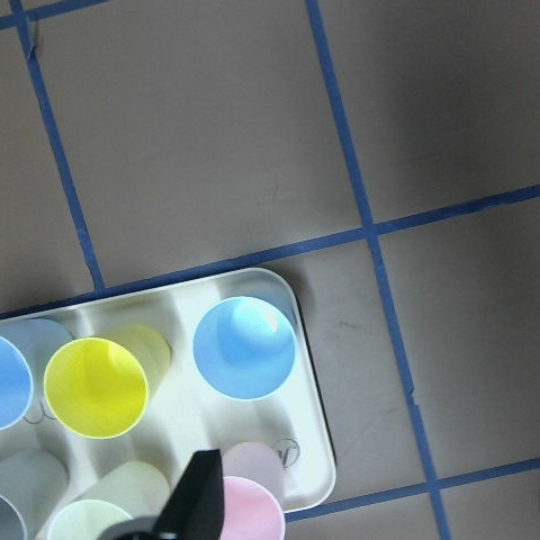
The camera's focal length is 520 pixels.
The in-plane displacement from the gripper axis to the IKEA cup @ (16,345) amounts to 24.8 centimeters to the left and 2.1 centimeters down.
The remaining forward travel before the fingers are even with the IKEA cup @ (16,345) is 21.5 centimeters.
